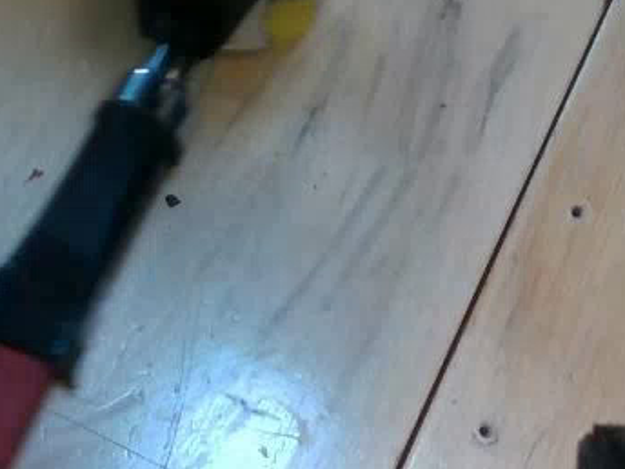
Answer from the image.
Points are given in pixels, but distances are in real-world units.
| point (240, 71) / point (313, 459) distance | 11.3 cm |
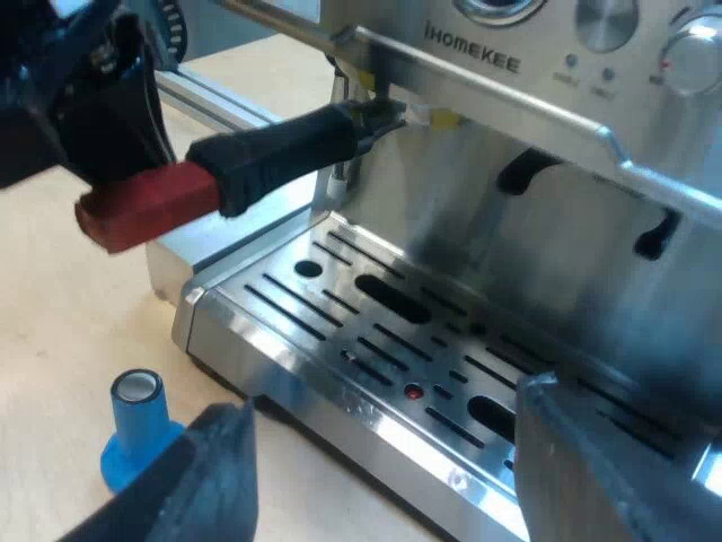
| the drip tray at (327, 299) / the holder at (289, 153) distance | 15.4 cm |
